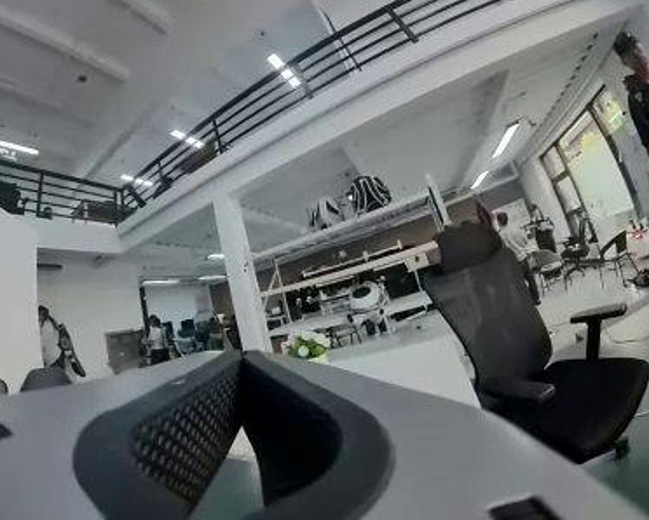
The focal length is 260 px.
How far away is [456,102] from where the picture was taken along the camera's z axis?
268.0 cm

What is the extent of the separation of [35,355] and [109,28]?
214.83 inches

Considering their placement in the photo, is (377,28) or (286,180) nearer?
(377,28)

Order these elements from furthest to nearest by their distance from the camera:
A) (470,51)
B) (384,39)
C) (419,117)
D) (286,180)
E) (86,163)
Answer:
(86,163) → (286,180) → (419,117) → (384,39) → (470,51)

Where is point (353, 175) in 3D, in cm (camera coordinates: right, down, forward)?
(47.2, -127.1, 396.0)

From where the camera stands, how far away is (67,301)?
10.974 feet

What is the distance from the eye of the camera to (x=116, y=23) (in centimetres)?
254.2

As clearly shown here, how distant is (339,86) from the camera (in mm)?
2204

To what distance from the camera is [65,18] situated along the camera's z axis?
6.128ft

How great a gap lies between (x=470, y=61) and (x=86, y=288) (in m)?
6.53

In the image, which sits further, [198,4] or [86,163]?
[86,163]

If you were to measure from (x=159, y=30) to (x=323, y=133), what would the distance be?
432.9 centimetres

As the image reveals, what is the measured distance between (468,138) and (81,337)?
24.025ft

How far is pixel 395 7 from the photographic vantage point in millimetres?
2200

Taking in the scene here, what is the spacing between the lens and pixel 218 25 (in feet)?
9.92

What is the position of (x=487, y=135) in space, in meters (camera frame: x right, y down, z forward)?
(2.609, -1.785, 3.695)

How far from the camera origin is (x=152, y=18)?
275.2 cm

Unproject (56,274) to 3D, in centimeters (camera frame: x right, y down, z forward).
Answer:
(-478.6, 46.8, 323.5)

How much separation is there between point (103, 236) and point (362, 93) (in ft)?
14.22

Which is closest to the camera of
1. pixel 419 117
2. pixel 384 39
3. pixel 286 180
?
pixel 384 39

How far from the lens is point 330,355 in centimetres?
291.7

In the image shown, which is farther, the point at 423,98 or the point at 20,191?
the point at 20,191

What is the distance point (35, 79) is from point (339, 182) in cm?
645.6
